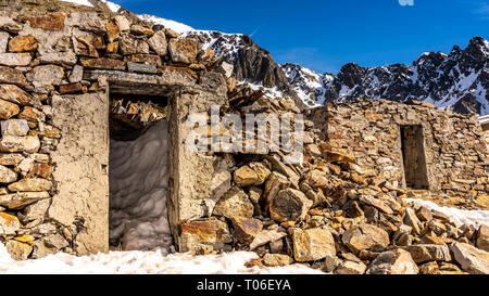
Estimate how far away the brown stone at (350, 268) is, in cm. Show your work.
Opposite edges: (336, 267), (366, 267)
Actual span: about 28.7 cm
Apparent span = 366 - 336 = 30 px
Focal length: about 310 px
Distance = focal length * actual span / apparent span = 310 * 28.7 / 30 = 296.6 cm
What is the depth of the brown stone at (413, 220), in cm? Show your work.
Opposite edges: (405, 207), (419, 234)
Actual span: about 36.4 cm
Apparent span = sqrt((419 - 405)^2 + (234 - 207)^2) = 30 px
Distance = focal length * actual span / apparent span = 310 * 36.4 / 30 = 376.1 cm
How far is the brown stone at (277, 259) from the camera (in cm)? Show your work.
Opposite edges: (262, 259), (292, 260)
Actual span: about 31.1 cm
Apparent span = sqrt((292 - 262)^2 + (260 - 259)^2) = 30 px
Distance = focal length * actual span / apparent span = 310 * 31.1 / 30 = 321.4 cm
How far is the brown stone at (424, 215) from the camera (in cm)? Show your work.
Opposite edges: (416, 214), (431, 214)
Actual span: about 19.8 cm
Apparent span = 431 - 416 = 15 px
Distance = focal length * actual span / apparent span = 310 * 19.8 / 15 = 409.2 cm
